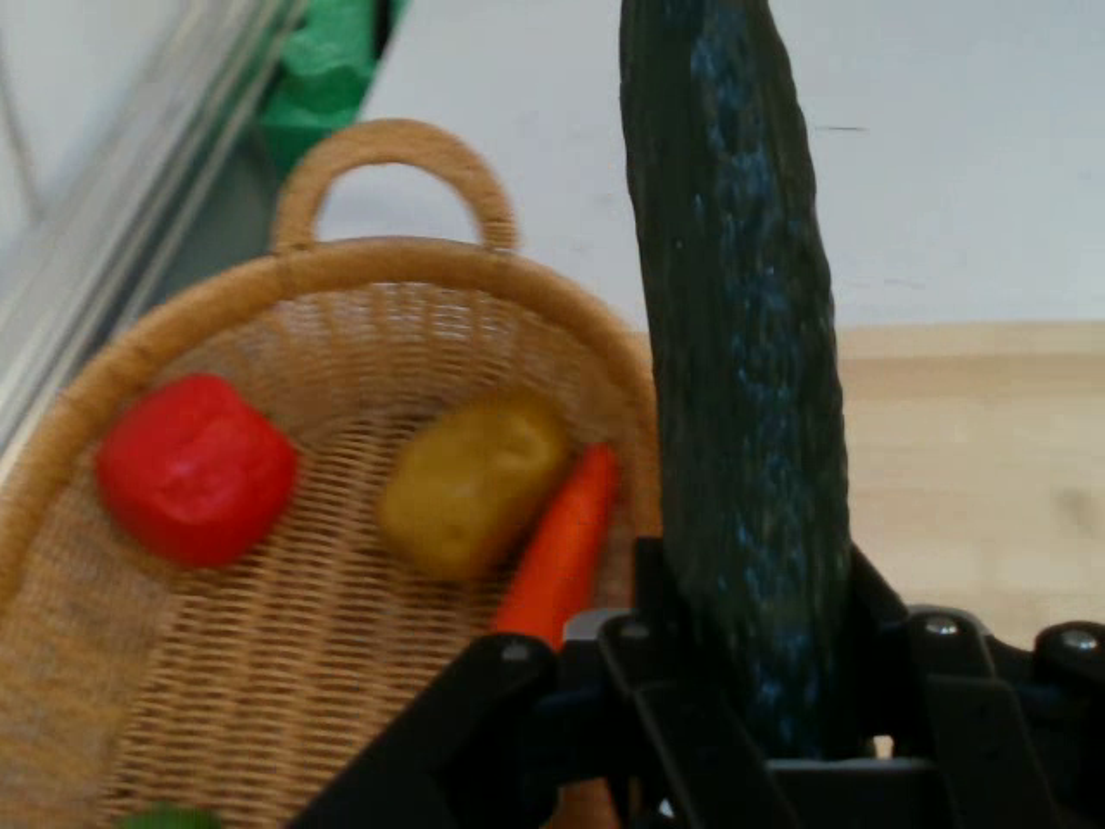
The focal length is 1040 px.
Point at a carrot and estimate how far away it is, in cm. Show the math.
Position in the image: (558, 550)
Edges: (536, 531), (598, 561)
Size in pixels = √((598 − 536)² + (561 − 531)²) = 69 px
Real size ≈ 2.6 cm
Depth = focal length × real size ÷ size in pixels = 1040 × 2.6 ÷ 69 = 39.2 cm
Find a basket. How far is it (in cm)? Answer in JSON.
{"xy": [258, 570], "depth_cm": 44.2}
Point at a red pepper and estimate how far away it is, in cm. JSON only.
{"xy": [192, 468], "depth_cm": 39.9}
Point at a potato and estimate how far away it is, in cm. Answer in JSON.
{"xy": [470, 480], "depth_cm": 39.5}
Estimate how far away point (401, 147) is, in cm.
43.8
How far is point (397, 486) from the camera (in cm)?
40.0
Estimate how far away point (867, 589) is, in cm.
15.0
